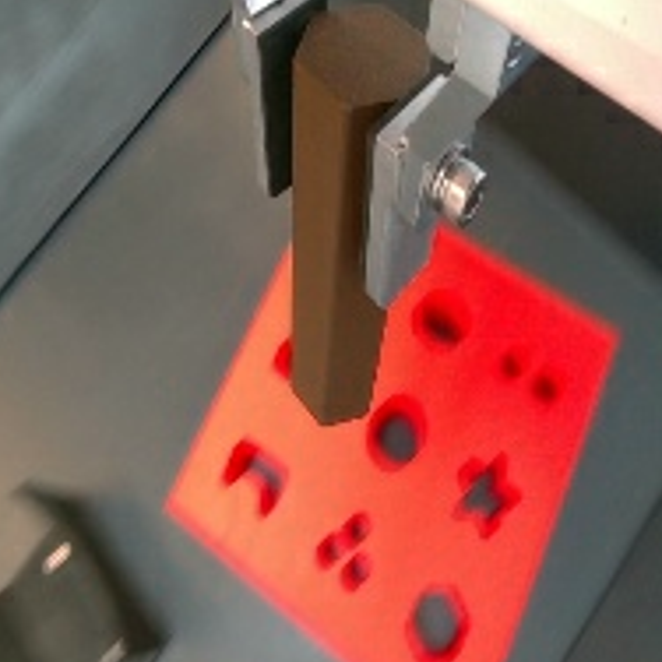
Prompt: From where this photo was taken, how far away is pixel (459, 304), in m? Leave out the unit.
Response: 0.402

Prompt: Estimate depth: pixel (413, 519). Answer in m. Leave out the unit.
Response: 0.367

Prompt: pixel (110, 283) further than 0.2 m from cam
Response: yes

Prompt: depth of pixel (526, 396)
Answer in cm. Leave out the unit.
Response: 37.7

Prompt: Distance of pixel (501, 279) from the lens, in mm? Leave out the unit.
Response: 397

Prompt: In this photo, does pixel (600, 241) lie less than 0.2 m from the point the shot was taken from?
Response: no

